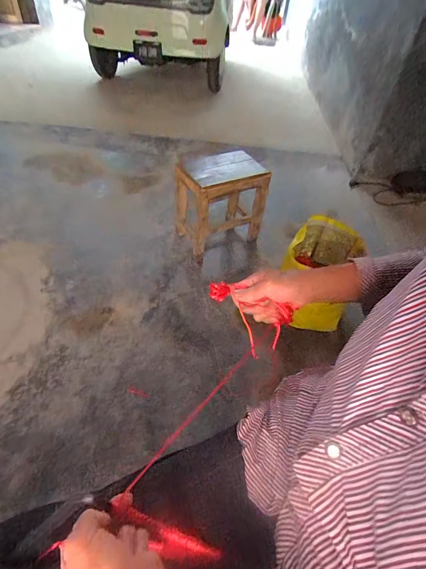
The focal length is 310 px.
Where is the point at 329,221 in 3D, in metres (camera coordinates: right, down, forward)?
(0.351, -0.190, 0.941)

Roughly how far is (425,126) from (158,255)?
4.143 ft

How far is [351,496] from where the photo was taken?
264 millimetres

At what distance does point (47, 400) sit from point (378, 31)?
1.808 metres

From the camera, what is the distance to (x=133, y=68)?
2.104m

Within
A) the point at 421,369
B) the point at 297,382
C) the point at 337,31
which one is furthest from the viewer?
the point at 337,31

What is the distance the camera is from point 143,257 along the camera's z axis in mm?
1143

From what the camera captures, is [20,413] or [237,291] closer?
[237,291]

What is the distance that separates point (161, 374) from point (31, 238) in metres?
0.791

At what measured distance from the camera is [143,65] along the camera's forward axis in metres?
2.059

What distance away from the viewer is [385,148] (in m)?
1.380

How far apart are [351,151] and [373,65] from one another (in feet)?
1.124

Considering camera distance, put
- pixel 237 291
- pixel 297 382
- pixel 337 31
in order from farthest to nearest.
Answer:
pixel 337 31, pixel 237 291, pixel 297 382

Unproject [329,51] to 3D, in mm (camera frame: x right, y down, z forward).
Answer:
(772, -1540, 2064)

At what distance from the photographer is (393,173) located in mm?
1415

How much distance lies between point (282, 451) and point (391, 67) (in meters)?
1.508

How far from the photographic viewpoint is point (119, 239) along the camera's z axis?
50.81 inches

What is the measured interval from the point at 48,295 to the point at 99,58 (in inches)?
71.59

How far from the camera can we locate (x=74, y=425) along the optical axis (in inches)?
29.08

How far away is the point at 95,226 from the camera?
1284mm

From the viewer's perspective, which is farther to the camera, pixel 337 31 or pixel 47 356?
pixel 337 31

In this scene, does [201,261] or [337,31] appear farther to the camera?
[337,31]

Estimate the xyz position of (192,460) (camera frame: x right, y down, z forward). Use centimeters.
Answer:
(-3.0, 25.7, 45.6)
